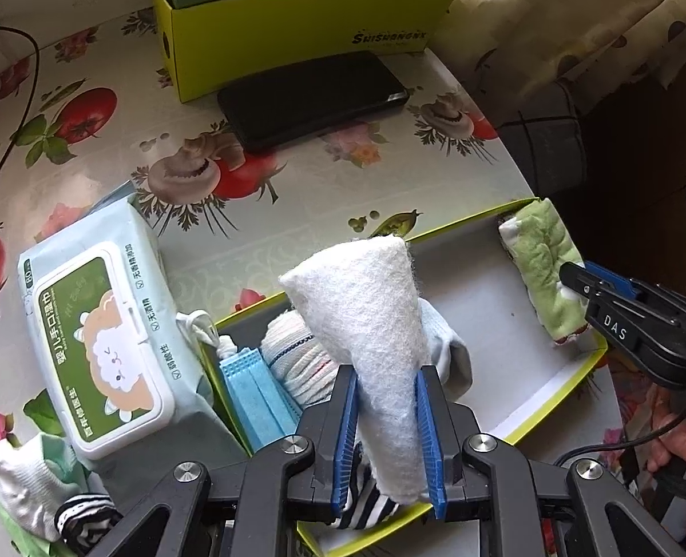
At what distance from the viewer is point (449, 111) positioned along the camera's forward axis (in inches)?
12.55

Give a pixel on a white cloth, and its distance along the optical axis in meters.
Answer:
(363, 304), 0.114 meters

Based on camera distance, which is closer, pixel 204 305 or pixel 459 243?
pixel 204 305

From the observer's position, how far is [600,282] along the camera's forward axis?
0.190m

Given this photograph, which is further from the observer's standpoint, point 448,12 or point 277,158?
point 448,12

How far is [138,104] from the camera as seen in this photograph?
0.806 ft

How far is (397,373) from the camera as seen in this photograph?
0.369 feet

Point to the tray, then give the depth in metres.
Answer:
(546,390), 0.243 metres

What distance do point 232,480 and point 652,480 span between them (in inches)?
9.87

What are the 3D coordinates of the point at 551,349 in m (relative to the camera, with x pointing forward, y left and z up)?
(0.261, -0.178, -0.061)

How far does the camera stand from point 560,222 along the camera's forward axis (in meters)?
0.244

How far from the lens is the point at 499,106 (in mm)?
404

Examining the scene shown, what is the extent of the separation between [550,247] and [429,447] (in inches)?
8.88

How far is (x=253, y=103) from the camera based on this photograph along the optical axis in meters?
0.258

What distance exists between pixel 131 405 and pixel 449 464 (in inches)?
5.37

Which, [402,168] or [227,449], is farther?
[402,168]

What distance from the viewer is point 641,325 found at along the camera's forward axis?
5.11 inches

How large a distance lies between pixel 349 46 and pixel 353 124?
9.3 cm

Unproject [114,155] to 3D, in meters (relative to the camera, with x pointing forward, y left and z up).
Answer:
(0.229, 0.188, 0.099)
